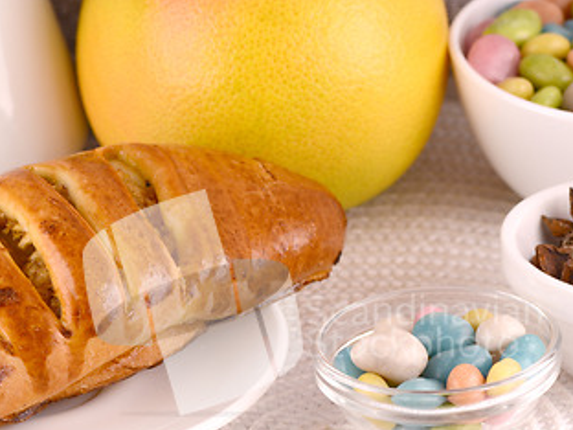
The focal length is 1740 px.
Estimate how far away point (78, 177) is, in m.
0.578
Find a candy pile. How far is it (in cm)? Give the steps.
Pixel: (439, 364)
Edges: (337, 368), (544, 348)
Size in pixels = √((544 - 337)² + (368 - 348)²) = 208 px
Physical size ≈ 6.5 cm
Depth = focal length × physical size / size in pixels = 1740 × 6.5 / 208 = 54.4 cm
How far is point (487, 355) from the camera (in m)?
0.544
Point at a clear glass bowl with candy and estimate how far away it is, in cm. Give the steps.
Pixel: (438, 368)
Edges: (316, 373), (559, 362)
Size in pixels = √((559 - 316)² + (373 - 362)²) = 243 px
Physical size ≈ 7.6 cm
Depth = focal length × physical size / size in pixels = 1740 × 7.6 / 243 = 54.4 cm
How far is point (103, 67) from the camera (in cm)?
65.6
